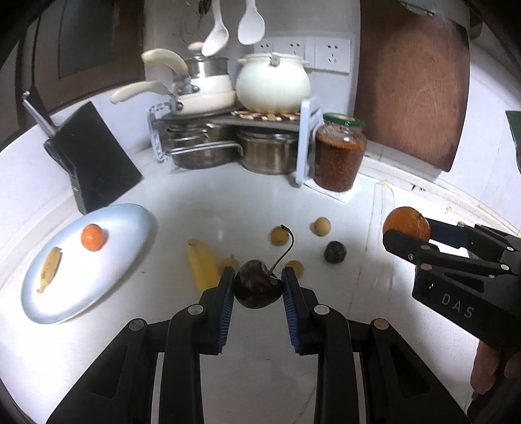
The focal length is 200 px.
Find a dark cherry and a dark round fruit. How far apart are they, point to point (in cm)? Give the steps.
Dark cherry: pixel (257, 289), depth ≈ 10.5 cm
Dark round fruit: pixel (334, 251), depth ≈ 23.8 cm
Difference in the image plane ≈ 9.8 cm
Depth difference = 23.8 - 10.5 = 13.3 cm
Distance = sqrt(difference in the image plane^2 + depth difference^2) = sqrt(9.8^2 + 13.3^2) = 16.5 cm
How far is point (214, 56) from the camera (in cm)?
32.6
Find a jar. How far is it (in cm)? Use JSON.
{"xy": [338, 156], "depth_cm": 32.7}
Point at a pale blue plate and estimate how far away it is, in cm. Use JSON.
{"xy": [107, 280], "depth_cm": 21.0}
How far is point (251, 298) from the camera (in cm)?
10.5
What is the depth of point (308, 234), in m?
0.290
